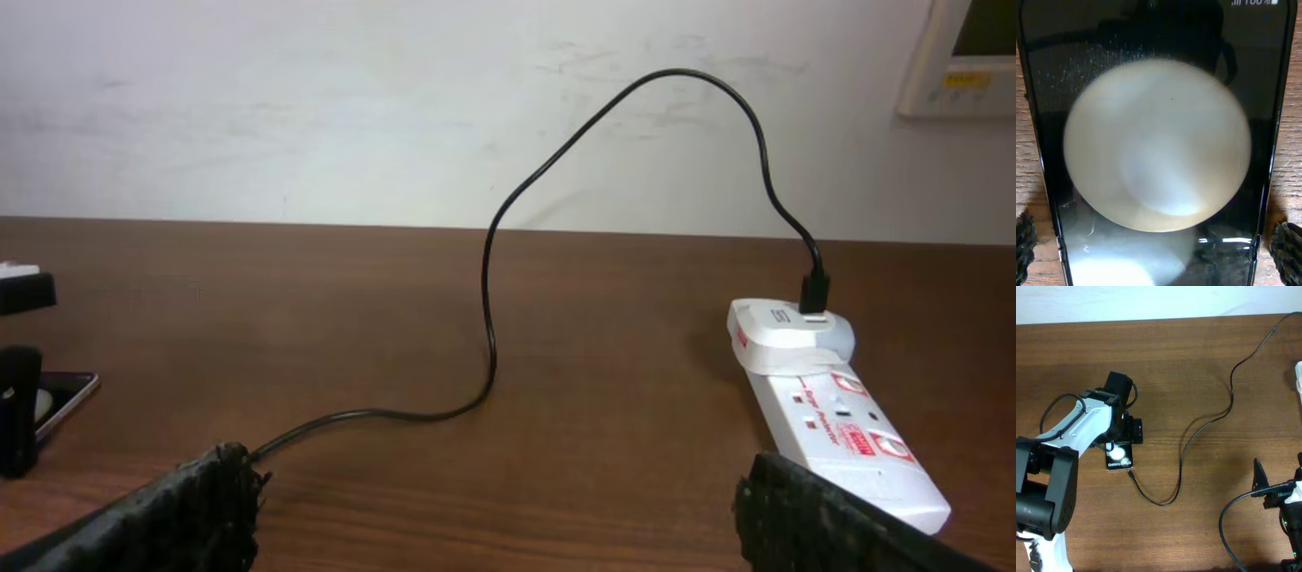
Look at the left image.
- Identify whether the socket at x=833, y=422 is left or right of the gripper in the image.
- right
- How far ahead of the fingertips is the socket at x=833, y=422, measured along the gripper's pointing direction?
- Approximately 0.163 m.
